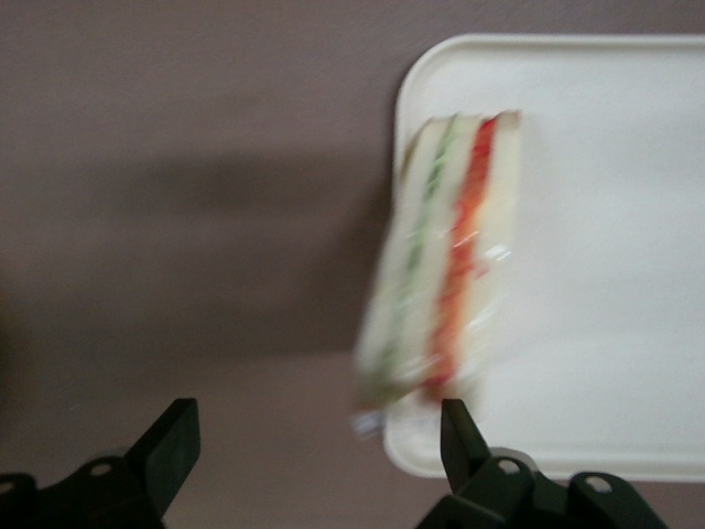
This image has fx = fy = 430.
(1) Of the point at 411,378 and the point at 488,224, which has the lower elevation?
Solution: The point at 488,224.
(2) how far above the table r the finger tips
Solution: 10.3 cm.
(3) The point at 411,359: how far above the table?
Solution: 11.0 cm.
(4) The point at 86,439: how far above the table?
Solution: 0.0 cm.
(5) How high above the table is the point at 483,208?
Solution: 7.4 cm.
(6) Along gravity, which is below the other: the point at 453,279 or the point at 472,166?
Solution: The point at 472,166.
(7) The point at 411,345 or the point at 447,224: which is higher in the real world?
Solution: The point at 411,345.
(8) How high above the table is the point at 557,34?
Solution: 0.0 cm.
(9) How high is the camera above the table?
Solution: 23.9 cm.
